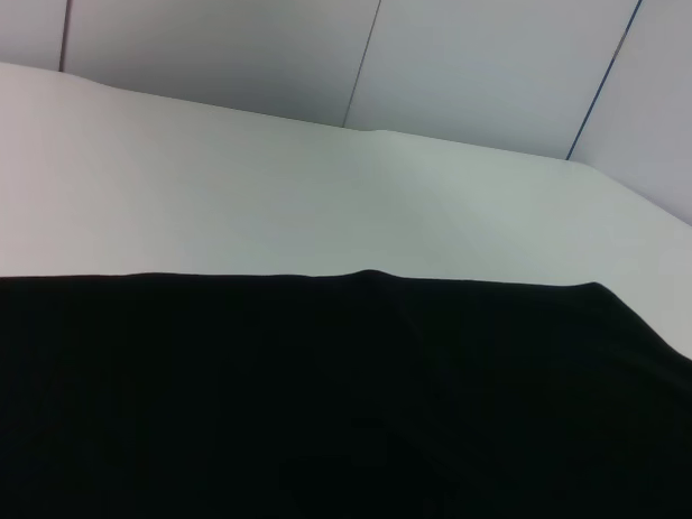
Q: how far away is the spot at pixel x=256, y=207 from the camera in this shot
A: 0.575 m.
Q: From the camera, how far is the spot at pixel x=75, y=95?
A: 0.684 m.
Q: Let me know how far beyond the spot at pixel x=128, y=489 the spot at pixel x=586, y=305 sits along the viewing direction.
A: 0.297 m.
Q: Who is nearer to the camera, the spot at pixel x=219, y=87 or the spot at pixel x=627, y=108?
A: The spot at pixel x=219, y=87.
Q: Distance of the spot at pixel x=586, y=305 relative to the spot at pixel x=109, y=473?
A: 0.424 m.
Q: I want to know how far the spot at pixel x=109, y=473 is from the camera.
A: 0.289 m.
